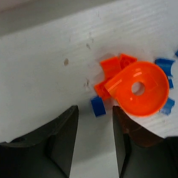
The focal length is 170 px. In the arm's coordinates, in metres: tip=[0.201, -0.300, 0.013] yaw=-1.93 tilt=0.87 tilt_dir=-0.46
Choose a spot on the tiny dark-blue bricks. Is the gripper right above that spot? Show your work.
Tiny dark-blue bricks: at (99, 107)
Where the gripper would land: (97, 109)
Offset right in the image ≈ 0.001 m
Offset up in the image ≈ 0.003 m
Image right, in the arm's axes = (cos(yaw), sin(yaw)) = (cos(-1.93), sin(-1.93)) = (-0.352, -0.936)
Image up, in the arm's axes = (-sin(yaw), cos(yaw)) = (0.936, -0.352)
Move = offset right × image right + offset up × image up = 0.001 × (-0.352, -0.936) + 0.003 × (0.936, -0.352) = (0.002, -0.002) m
New position = tip + move = (0.201, -0.300) + (0.002, -0.002) = (0.203, -0.302) m
Length of the move = √(0.002² + (-0.002)²) = 0.003 m
Lined up (within 0.02 m)? 0.003 < 0.02, so yes
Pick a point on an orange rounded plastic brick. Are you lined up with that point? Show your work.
Orange rounded plastic brick: at (150, 96)
Where the gripper would land: (97, 109)
Offset right in the image ≈ 0.047 m
Offset up in the image ≈ 0.010 m
Image right, in the arm's axes = (cos(yaw), sin(yaw)) = (cos(-1.93), sin(-1.93)) = (-0.352, -0.936)
Image up, in the arm's axes = (-sin(yaw), cos(yaw)) = (0.936, -0.352)
Move = offset right × image right + offset up × image up = 0.047 × (-0.352, -0.936) + 0.010 × (0.936, -0.352) = (-0.007, -0.048) m
New position = tip + move = (0.201, -0.300) + (-0.007, -0.048) = (0.194, -0.348) m
Length of the move = √((-0.007)² + (-0.048)²) = 0.049 m
Lined up (within 0.02 m)? 0.049 ≥ 0.02, so no
